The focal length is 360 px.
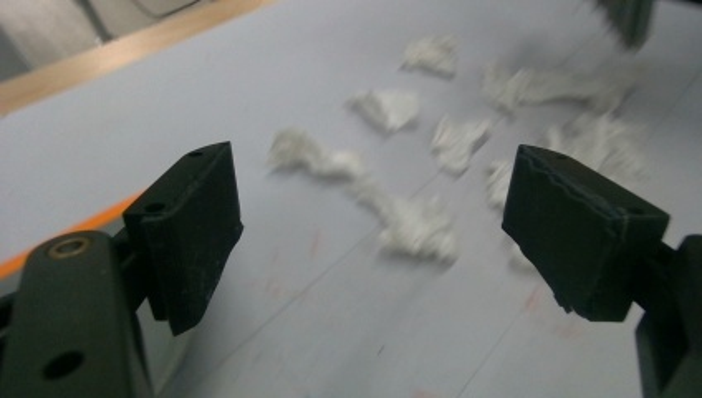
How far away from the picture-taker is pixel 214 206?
89 mm

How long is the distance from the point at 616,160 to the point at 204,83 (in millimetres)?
328

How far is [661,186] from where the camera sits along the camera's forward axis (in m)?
0.245

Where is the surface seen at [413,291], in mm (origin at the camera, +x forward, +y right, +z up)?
(203, 35, -52)

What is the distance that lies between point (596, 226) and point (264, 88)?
29.4 centimetres

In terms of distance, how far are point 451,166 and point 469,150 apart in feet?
0.074

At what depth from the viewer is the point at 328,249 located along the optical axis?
0.220 m

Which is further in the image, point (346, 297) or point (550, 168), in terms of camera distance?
point (346, 297)

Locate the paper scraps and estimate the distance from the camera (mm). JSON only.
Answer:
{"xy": [389, 106], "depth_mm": 294}

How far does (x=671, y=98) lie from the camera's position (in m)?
0.301

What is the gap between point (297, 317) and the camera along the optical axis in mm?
195

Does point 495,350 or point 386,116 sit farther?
point 386,116

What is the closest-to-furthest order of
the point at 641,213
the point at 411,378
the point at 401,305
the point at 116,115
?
the point at 641,213, the point at 411,378, the point at 401,305, the point at 116,115

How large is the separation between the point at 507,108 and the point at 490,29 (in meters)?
0.130

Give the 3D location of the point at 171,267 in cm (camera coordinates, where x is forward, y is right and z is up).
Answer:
(7.3, -3.7, -1.4)

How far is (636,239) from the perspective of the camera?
7.0cm

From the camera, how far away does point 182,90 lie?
12.49 inches

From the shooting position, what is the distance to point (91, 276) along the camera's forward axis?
63 mm
